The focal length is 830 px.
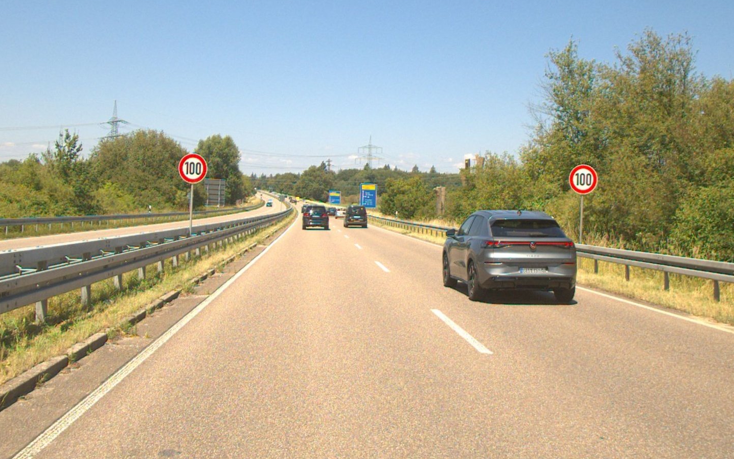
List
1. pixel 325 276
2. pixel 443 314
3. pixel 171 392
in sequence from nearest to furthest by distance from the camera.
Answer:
pixel 171 392 → pixel 443 314 → pixel 325 276

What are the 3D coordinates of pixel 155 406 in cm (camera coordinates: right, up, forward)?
(-162, -129, 626)

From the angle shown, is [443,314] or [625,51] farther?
[625,51]

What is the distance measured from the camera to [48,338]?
8.33 m

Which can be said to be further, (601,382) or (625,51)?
(625,51)

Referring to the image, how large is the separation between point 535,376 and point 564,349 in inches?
71.8

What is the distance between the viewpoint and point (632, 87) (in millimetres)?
29294

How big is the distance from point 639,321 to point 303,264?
1231 centimetres

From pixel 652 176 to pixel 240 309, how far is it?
63.3 ft

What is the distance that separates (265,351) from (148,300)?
3.86m

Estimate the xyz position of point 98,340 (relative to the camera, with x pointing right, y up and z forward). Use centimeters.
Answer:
(-289, -113, 879)

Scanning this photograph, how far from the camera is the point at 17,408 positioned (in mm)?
6179

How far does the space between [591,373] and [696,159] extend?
1796 centimetres

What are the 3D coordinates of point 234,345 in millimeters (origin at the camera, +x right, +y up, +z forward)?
(-1477, -1231, 9216)

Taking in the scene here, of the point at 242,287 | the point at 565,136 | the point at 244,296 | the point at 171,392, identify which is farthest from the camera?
the point at 565,136

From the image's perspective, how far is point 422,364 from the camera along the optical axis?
8.25 metres

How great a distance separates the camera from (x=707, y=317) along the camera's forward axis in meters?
12.3

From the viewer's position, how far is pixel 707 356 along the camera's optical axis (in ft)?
29.8

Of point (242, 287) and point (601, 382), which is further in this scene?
point (242, 287)

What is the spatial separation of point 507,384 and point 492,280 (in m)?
5.88

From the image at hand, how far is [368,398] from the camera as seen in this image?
6.68 m

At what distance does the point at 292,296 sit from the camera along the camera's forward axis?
14509 mm

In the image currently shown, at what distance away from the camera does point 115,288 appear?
13538 mm
